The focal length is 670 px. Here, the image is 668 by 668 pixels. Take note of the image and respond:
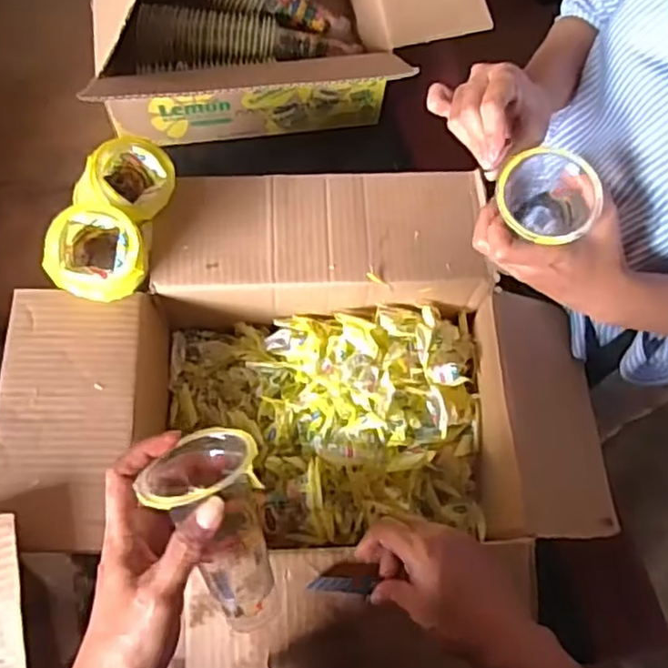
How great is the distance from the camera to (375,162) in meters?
0.86

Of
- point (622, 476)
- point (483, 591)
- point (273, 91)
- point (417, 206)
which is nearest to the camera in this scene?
point (483, 591)

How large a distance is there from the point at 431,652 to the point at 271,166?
59.6cm

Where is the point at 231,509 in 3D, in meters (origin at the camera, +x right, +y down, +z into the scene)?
(-0.067, 0.113, 0.438)

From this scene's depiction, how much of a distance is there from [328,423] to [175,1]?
0.59 m

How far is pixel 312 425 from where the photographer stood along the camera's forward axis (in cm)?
66.8

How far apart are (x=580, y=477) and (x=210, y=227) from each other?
42.7cm

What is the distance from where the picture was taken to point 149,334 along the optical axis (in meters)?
0.63

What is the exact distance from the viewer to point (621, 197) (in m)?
0.54

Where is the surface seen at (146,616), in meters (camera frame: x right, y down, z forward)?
(-0.102, 0.153, 0.367)

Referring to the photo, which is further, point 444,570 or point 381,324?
point 381,324

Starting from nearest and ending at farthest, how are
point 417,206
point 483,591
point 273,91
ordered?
point 483,591
point 417,206
point 273,91

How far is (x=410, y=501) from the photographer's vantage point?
649mm

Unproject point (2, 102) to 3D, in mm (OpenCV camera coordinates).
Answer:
(-440, -307, 858)

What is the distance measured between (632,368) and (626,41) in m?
0.30

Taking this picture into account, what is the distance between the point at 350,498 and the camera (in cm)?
66.8

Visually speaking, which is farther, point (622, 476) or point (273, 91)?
point (622, 476)

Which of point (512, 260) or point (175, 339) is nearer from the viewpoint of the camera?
point (512, 260)

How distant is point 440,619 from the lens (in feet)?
1.55

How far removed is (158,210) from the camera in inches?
24.42

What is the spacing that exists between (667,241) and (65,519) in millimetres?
531

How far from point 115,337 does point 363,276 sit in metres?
0.24

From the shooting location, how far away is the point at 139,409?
0.60 metres
